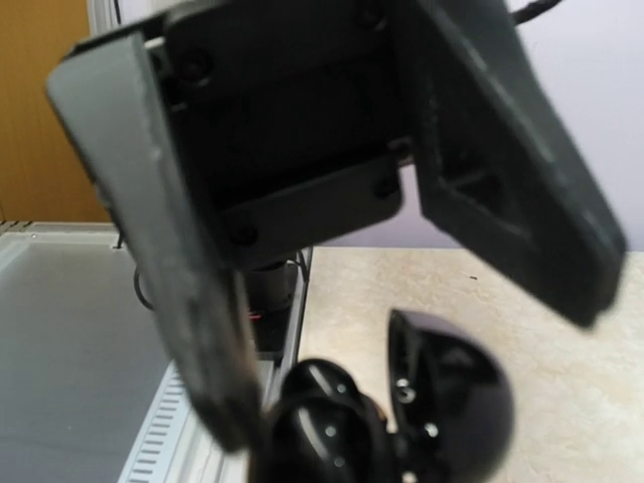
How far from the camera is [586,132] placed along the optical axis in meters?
0.721

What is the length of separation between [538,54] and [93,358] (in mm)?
703

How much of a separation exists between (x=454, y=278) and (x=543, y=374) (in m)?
0.209

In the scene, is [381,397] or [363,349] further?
[363,349]

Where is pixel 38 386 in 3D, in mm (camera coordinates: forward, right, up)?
(484, -289, -151)

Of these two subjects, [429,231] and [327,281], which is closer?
[327,281]

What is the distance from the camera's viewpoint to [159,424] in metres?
0.445

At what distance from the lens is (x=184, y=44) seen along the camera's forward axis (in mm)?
92

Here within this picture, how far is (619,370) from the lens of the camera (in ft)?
1.634

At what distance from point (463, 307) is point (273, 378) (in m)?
0.258

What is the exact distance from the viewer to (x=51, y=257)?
2.440ft

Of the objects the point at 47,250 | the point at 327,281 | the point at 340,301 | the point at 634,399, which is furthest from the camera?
the point at 47,250

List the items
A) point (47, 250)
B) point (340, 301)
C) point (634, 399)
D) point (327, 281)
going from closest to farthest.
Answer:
point (634, 399) → point (340, 301) → point (327, 281) → point (47, 250)

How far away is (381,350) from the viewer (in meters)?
0.545

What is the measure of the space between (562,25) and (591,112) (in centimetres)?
13.9

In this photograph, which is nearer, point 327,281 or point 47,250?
point 327,281

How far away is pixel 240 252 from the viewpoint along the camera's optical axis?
0.126 metres

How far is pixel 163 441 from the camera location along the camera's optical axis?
0.426 m

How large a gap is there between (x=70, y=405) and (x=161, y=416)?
0.319 feet

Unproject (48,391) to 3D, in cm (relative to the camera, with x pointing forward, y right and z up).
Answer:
(47.7, -27.4, -15.3)

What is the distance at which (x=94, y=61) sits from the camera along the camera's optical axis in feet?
0.285

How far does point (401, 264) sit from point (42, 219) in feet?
2.078

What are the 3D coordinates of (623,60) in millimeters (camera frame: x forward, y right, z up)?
(668, 453, 267)
